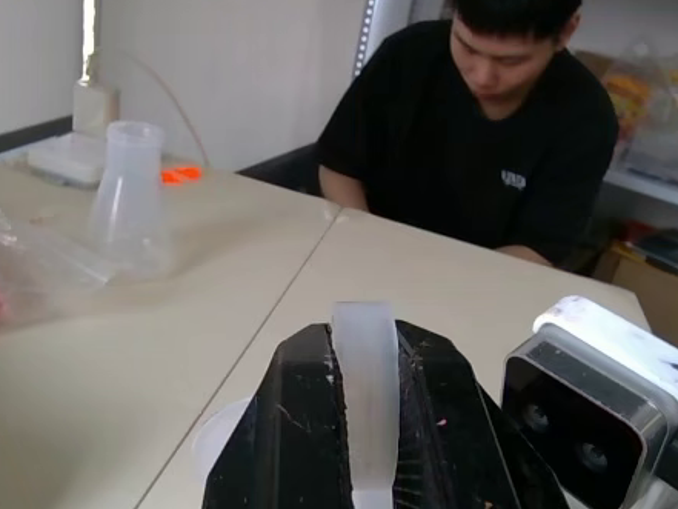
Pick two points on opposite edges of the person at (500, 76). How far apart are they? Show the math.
Physical span ~ 38.8 cm
Endpoints: (383, 42), (613, 110)
Span in pixels = sqrt((613 - 383)**2 + (110 - 42)**2) = 240 px
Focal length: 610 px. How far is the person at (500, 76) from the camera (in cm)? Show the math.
Distance from the camera = focal length * physical span / span in pixels = 610 * 38.8 / 240 = 98.6 cm
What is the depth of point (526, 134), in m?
0.97
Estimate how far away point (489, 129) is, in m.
0.98
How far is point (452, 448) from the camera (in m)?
0.07
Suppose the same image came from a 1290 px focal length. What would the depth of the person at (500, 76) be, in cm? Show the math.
Distance from the camera = focal length * physical span / span in pixels = 1290 * 38.8 / 240 = 208.5 cm
